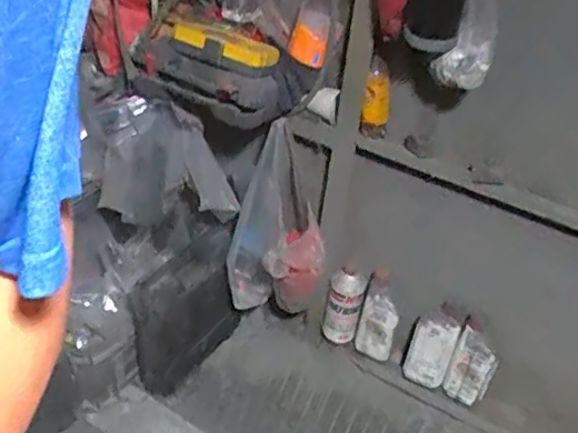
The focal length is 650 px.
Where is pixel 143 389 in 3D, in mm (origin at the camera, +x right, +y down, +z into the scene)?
(-299, 356, 1352)

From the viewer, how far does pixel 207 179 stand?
1.373 metres

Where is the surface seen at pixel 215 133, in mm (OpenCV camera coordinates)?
(-150, -168, 1331)

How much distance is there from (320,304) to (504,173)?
512mm

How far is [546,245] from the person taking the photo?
120.6 cm

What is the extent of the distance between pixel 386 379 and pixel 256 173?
56.3 centimetres

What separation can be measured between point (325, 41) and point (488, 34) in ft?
1.060

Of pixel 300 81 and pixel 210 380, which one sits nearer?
pixel 300 81

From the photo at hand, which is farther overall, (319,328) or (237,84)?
(319,328)

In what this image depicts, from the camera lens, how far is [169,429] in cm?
133.7

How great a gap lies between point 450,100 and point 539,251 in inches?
13.38

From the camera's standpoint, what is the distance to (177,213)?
5.088ft

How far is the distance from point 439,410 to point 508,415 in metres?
0.147

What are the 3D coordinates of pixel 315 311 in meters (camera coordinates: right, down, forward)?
(0.061, 0.222, 1.524)

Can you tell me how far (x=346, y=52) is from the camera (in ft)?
4.009

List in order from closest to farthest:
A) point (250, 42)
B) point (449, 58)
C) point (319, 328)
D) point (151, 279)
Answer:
1. point (449, 58)
2. point (250, 42)
3. point (151, 279)
4. point (319, 328)

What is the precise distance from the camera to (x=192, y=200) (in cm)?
148.2

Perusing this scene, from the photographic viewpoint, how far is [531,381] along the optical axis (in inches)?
53.10

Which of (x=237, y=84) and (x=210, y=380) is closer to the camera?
(x=237, y=84)

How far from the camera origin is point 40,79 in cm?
24.2

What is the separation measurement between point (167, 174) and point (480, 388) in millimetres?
813

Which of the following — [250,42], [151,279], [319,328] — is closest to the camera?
[250,42]

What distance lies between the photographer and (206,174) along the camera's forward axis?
1370 millimetres
